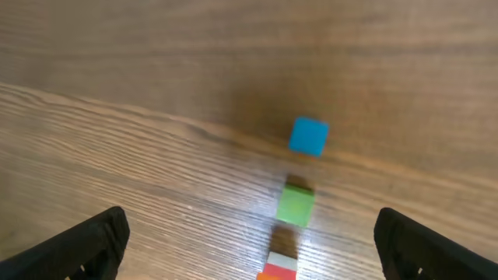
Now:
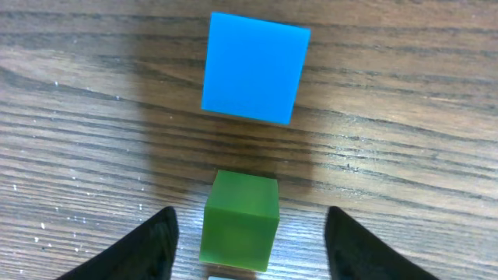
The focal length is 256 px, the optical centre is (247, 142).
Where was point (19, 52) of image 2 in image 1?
[213, 126]
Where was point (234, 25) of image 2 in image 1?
[302, 122]
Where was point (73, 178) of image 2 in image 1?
[214, 182]
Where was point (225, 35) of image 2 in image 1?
[298, 125]
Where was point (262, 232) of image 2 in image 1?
[304, 205]
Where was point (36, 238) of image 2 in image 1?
[183, 213]
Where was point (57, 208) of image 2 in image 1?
[200, 197]
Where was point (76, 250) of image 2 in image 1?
[201, 223]
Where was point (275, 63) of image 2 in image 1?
[314, 135]
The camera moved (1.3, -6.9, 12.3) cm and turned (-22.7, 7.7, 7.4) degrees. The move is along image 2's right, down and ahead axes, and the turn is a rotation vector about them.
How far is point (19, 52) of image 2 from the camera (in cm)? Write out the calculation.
Same point in image 1: (213, 126)
Lens distortion: small
Corrected for the turn = (213, 126) rotated by (22.7, -7.7, -7.4) degrees = (162, 21)
Shift in x = 162 − 19 = 143 px
Pixels from centre = 162 − 247 = -85 px
Depth = (focal length × move right − pixels from centre × move ahead) / shift = (256 × 1.3 − (-85) × 12.3) / 143 = (332.8 − (-1045.5)) / 143 = 1378.3 / 143 = 9.6 cm
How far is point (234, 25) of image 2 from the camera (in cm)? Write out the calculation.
Same point in image 1: (302, 122)
Lens distortion: small
Corrected for the turn = (302, 122) rotated by (22.7, -7.7, -7.4) degrees = (261, 7)
Shift in x = 261 − 234 = 27 px
Pixels from centre = 261 − 247 = 14 px
Depth = (focal length × move right − pixels from centre × move ahead) / shift = (256 × 1.3 − 14 × 12.3) / 27 = (332.8 − 172.2) / 27 = 160.6 / 27 = 5.9 cm
